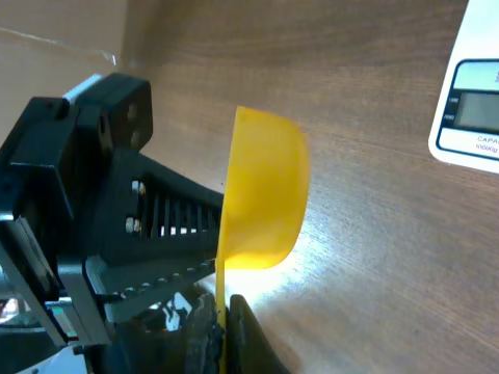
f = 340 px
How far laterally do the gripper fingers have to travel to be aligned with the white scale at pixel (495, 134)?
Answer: right 16 cm
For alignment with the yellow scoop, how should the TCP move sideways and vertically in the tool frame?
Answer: right 2 cm, up 3 cm
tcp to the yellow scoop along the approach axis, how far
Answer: 4 cm
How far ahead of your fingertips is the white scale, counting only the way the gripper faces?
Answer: 12 cm
